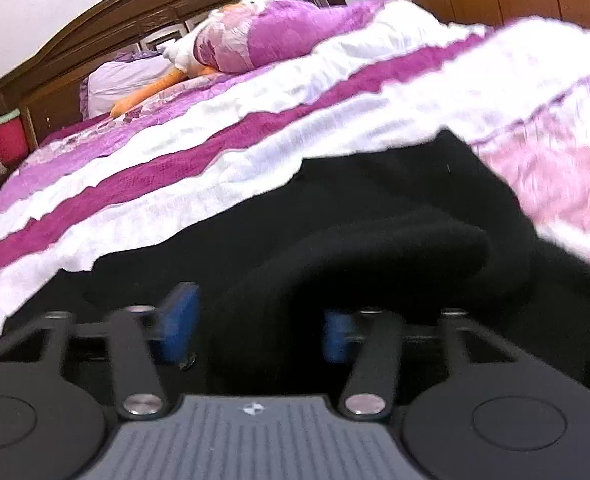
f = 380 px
Operator: What is the true 3D distance from the surface at <50, 12> to the surface at <210, 193>?
Robot: 201.2 centimetres
Operator: Taking the surface at <210, 193> as the closer one, how much farther is the surface at <443, 19>?
Robot: 144.7 centimetres
Operator: Can you tell me which is farther away, the surface at <343, 328> or the surface at <173, 237>?
Robot: The surface at <173, 237>
Operator: Tell me how far into the scene the surface at <349, 118> sits, measured from the camera.
Robot: 38.9 centimetres
Operator: In three-dimensional space, how far apart are the surface at <443, 19> and the surface at <349, 118>?
Robot: 197.1 centimetres
Operator: Is the camera closer to the surface at <204, 183> than to the surface at <50, 12>? (Y/N)
Robot: Y
Operator: What's the distance between the surface at <173, 237> and the surface at <343, 328>?
Robot: 24.1 centimetres
